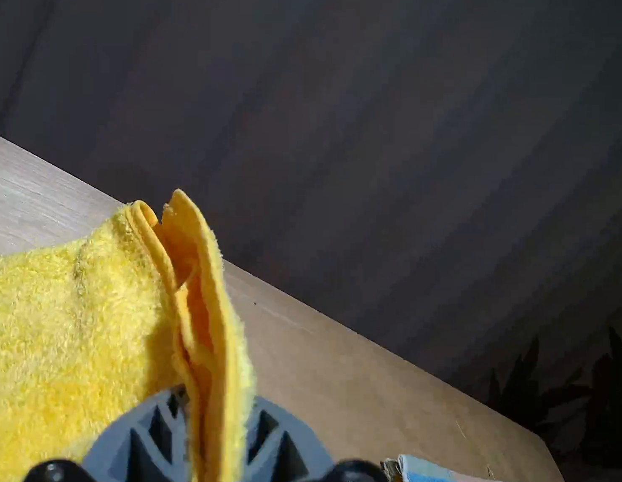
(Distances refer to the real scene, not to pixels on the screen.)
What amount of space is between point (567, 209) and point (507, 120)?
34.1 centimetres

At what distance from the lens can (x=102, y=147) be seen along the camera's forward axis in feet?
2.773

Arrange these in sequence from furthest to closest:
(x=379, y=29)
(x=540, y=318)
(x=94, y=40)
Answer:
(x=540, y=318) → (x=379, y=29) → (x=94, y=40)

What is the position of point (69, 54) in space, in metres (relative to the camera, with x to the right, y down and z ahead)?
(-0.465, -0.385, 0.735)

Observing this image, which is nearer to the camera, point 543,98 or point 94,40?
point 94,40

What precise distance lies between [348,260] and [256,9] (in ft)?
2.033

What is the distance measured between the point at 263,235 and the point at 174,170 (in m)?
0.271

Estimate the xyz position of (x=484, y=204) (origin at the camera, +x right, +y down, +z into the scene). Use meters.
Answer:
(0.429, -0.091, 1.074)

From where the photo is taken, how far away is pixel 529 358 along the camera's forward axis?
1254 mm

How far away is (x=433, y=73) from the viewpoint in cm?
89.1

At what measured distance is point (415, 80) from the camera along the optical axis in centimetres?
89.3

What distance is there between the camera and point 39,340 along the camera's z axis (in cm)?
15.1

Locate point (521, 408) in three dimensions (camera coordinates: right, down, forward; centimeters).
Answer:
(63.6, 48.1, 121.6)

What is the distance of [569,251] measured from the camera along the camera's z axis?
3.967 ft

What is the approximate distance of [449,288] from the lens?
1195 mm

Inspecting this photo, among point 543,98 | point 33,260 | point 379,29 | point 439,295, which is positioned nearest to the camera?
point 33,260

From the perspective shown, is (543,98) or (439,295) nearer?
(543,98)

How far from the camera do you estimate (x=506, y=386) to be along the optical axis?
1.265m

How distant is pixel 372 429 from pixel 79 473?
0.342 m

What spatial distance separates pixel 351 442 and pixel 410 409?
0.140 metres

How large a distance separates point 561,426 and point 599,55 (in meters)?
0.992

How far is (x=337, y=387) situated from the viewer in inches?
14.96

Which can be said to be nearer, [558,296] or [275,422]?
[275,422]
